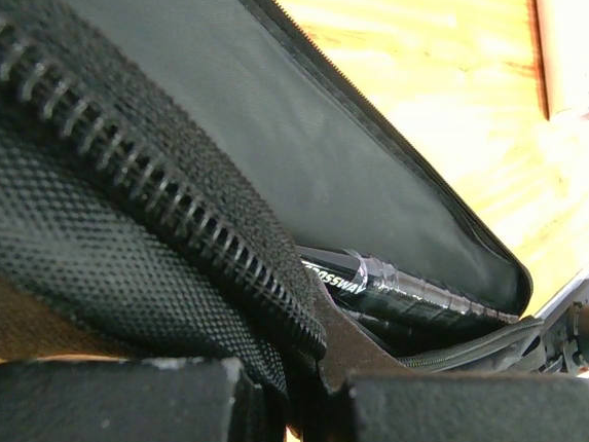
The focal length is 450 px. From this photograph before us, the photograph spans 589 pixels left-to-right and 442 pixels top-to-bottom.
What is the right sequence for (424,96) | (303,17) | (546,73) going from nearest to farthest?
(303,17)
(424,96)
(546,73)

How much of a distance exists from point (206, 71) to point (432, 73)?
22.8 cm

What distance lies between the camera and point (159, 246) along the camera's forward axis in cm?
6.4

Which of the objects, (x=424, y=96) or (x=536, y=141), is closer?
(x=424, y=96)

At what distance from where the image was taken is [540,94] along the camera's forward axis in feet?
1.727

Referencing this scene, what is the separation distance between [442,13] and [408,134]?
0.462 ft

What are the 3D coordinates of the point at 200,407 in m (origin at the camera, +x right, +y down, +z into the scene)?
(-0.007, 0.013, 0.031)

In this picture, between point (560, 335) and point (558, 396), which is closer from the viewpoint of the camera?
point (558, 396)

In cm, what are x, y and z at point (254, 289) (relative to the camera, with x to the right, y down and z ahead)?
(-0.6, 1.1, 7.0)

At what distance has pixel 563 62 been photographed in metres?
0.512

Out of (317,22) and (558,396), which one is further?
(317,22)

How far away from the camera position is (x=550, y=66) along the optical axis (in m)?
0.529

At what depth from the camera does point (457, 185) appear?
0.368 m

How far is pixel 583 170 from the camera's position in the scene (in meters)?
0.599

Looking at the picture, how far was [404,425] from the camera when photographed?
1.20 inches

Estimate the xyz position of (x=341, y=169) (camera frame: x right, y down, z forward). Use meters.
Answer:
(0.026, -0.029, 0.247)

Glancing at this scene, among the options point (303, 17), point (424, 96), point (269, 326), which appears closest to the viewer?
point (269, 326)

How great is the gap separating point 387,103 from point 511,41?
270 mm

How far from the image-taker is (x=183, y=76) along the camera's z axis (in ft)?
0.648

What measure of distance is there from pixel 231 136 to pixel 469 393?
0.193m

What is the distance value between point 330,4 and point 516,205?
0.914 ft

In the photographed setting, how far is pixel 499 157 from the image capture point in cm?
42.7

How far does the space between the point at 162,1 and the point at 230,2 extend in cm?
3.5
